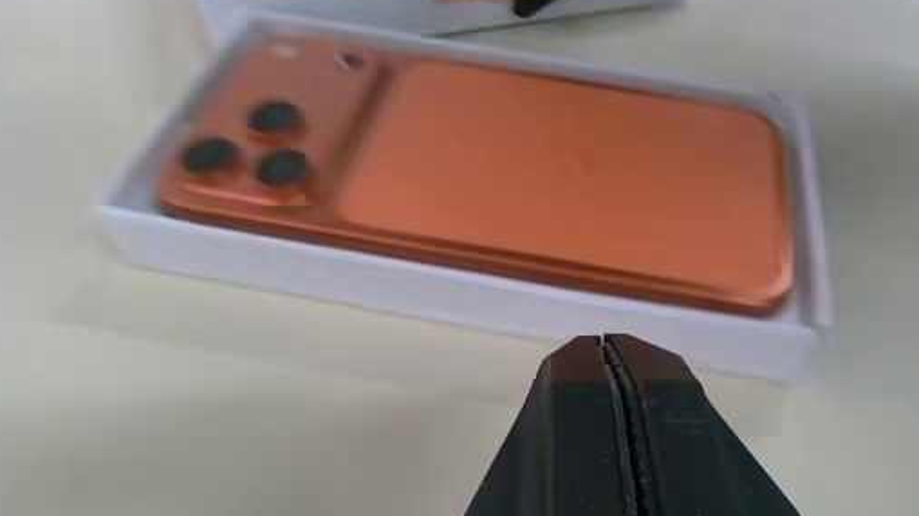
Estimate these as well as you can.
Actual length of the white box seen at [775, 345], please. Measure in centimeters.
~18.0 centimeters
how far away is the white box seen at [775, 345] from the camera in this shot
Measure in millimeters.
~169 millimeters
